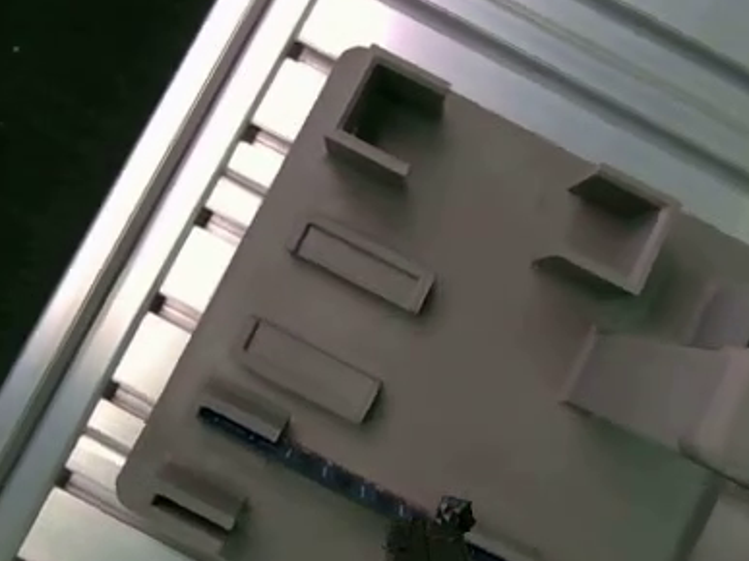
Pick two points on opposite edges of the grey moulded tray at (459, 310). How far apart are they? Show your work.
Actual size ≈ 21.4 cm
Edge pixels: (229, 271), (702, 515)
Size in the image = √((702 - 229)² + (515 - 271)²) = 532 px
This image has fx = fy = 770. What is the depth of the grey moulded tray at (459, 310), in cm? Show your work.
Depth = focal length × actual size / size in the image = 770 × 21.4 / 532 = 31.0 cm
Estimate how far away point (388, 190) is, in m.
0.310
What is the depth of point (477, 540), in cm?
28.0
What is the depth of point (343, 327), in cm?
30.5
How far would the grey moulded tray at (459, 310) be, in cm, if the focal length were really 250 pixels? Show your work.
Depth = focal length × actual size / size in the image = 250 × 21.4 / 532 = 10.1 cm
